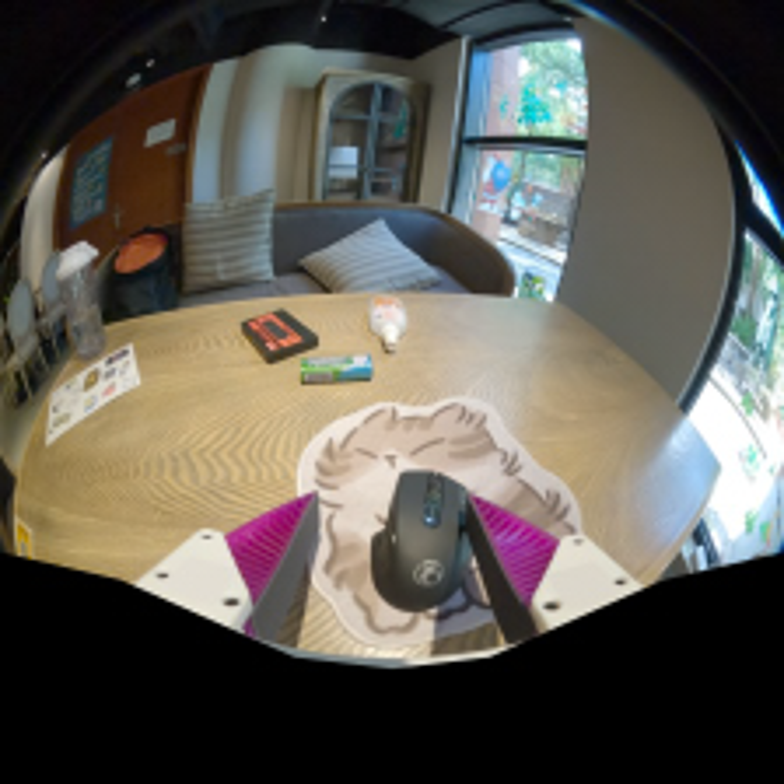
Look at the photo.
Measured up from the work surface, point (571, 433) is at 0cm.
